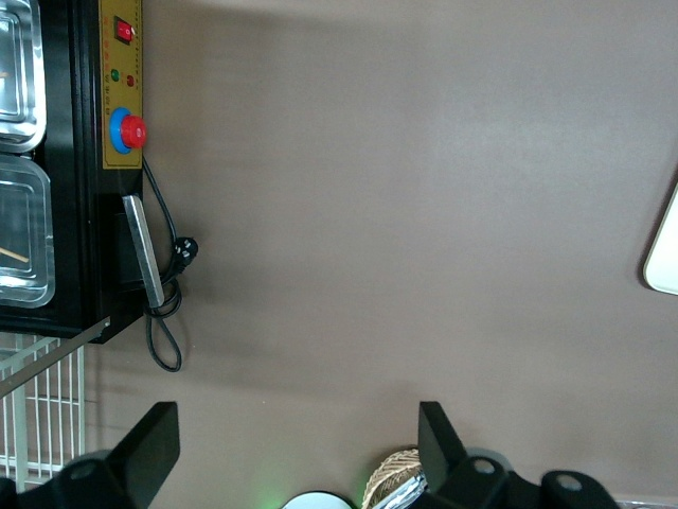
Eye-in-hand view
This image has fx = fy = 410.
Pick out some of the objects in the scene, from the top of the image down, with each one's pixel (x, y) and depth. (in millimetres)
1. clear plastic container: [27, 251], 477 mm
2. white wire rack: [42, 420], 699 mm
3. wicker basket: [400, 467], 646 mm

